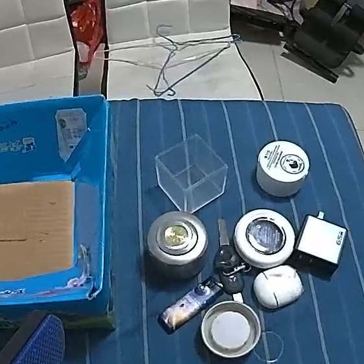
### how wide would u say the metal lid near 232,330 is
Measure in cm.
6.5 centimeters

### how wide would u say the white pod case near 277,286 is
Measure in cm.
5.6 centimeters

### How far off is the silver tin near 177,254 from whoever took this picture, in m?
0.429 meters

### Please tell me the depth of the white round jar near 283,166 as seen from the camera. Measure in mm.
521 millimeters

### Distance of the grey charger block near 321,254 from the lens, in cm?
46.7 centimeters

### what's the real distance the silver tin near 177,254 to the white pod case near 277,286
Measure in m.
0.121 meters

